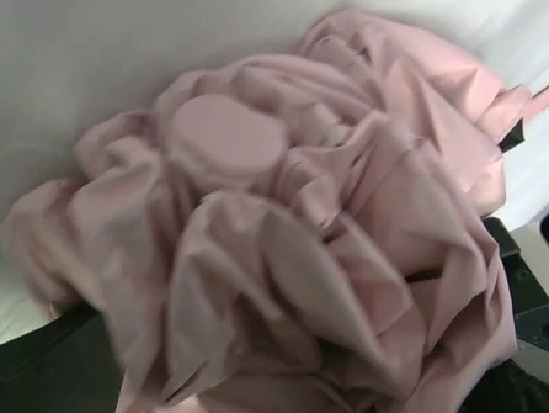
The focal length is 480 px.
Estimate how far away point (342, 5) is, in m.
0.13
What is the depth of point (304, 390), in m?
0.11
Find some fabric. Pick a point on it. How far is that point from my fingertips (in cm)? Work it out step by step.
Where the fingertips would meet: pixel (263, 303), depth ~ 14.9 cm
Fabric: pixel (275, 239), depth ~ 9.9 cm
Forward = object depth - fingertip depth = 9.9 - 14.9 = -5.0 cm
Right of the fingertips ~ 0.2 cm
Down from the fingertips ~ -1.9 cm
Total distance = sqrt(forward**2 + right**2 + down**2) = sqrt((-5.0)**2 + 0.2**2 + (-1.9)**2) = 5.4 cm
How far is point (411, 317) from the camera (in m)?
0.10
